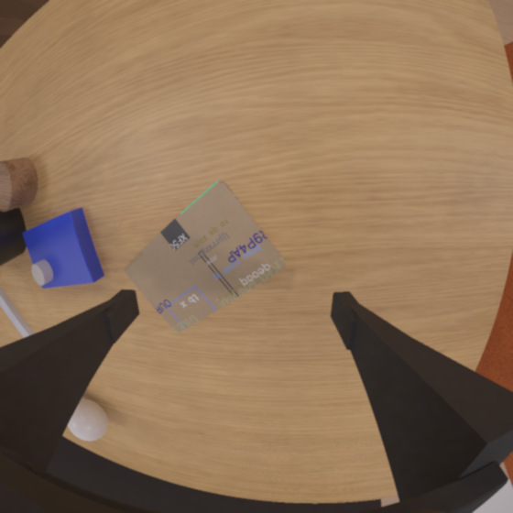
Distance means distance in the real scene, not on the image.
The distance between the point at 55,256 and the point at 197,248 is 109 mm.
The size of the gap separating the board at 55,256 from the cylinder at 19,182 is 19 mm.
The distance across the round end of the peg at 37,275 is 17 mm.
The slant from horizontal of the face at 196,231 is 0°.
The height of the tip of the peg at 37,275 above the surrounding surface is 9 mm.
